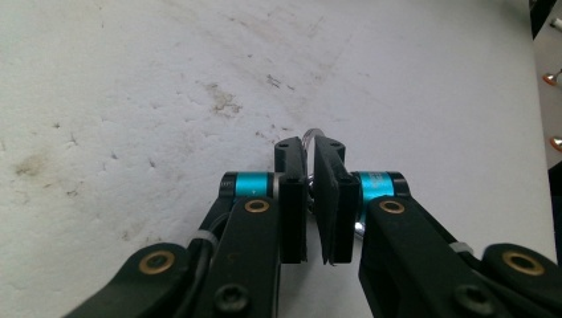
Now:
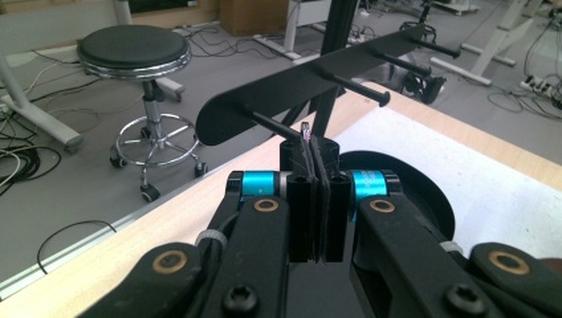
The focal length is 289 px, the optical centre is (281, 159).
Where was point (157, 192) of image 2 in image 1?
out of view
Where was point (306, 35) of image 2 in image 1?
out of view
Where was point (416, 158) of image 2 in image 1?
out of view
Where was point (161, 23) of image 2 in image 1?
out of view
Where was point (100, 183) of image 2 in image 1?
out of view
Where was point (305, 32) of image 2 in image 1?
out of view
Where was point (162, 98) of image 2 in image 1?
out of view
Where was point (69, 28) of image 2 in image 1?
out of view
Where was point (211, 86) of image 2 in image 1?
out of view
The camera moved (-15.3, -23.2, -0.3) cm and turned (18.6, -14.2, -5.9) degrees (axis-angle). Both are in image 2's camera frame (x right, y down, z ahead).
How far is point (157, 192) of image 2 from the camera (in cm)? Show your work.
Match in image 1: out of view, so can't triangulate
Depth by eye ≈ 107.2 cm
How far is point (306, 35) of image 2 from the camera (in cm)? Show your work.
Match in image 1: out of view, so can't triangulate
Depth by eye ≈ 255.6 cm
